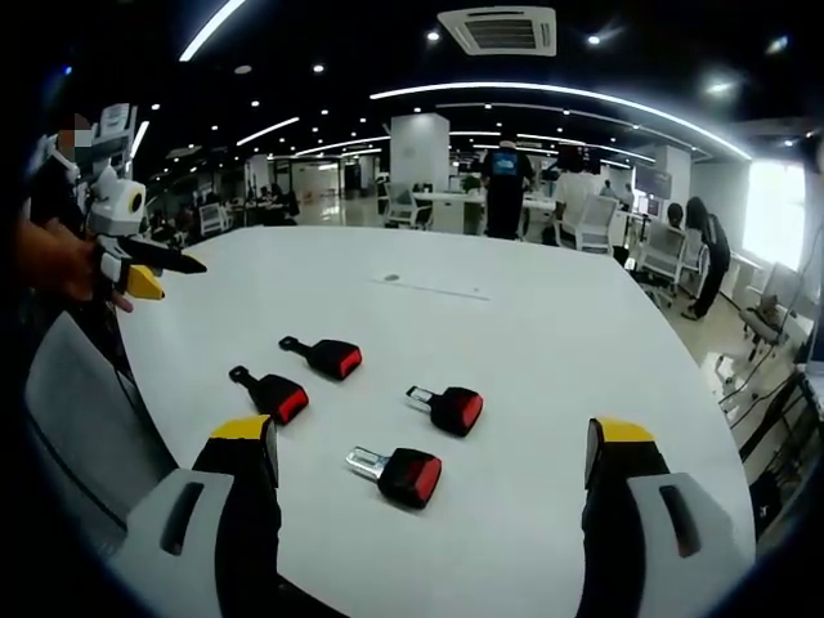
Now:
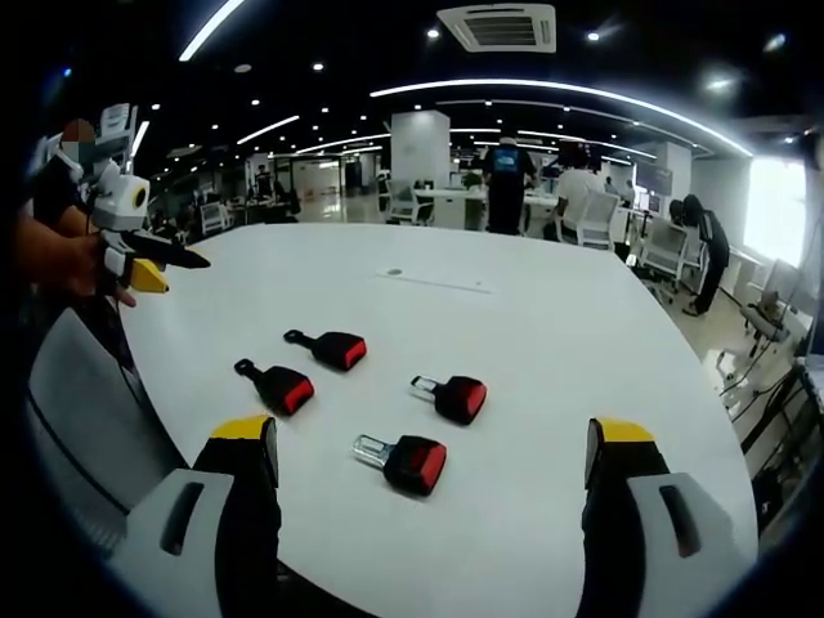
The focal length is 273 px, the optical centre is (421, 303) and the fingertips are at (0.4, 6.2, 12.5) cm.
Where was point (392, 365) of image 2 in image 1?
[388, 373]
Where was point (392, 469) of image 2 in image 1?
[386, 482]
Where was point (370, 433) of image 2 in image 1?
[364, 444]
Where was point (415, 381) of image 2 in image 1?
[410, 392]
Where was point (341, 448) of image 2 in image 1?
[336, 459]
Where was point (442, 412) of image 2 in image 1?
[437, 424]
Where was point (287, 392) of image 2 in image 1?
[282, 401]
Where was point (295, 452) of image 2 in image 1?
[291, 461]
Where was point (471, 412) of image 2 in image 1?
[467, 424]
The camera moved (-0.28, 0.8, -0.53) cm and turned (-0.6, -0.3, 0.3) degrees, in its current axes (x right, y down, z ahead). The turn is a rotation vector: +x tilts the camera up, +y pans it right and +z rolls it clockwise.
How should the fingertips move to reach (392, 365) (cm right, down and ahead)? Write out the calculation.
Same point in image 1: (388, 373)
Lens distortion: small
With the camera's turn undone = (388, 373) rotated by (0.6, 0.3, -0.3) degrees = (390, 370)
Parallax in y = 370 - 365 = 5 px, too small to triangulate
Depth ≈ 38.5 cm
Right of the camera ≈ -4.2 cm
Down from the camera ≈ 8.9 cm
Offset = (right, down, depth) - fingertips = (-4.2, 8.9, 38.5) - (0.4, 6.2, 12.5) = (-4.6, 2.7, 26.0) cm
If I closed now, would that point be between the fingertips? no
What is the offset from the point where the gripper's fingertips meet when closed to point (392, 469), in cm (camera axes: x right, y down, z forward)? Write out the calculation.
Same point in image 1: (386, 482)
Lens distortion: too large to triangulate
Depth ≈ 21.0 cm
Right of the camera ≈ -2.6 cm
Down from the camera ≈ 14.9 cm
Offset = (right, down, depth) - fingertips = (-2.6, 14.9, 21.0) - (0.4, 6.2, 12.5) = (-3.0, 8.7, 8.5) cm
If I closed now, would that point be between the fingertips? no
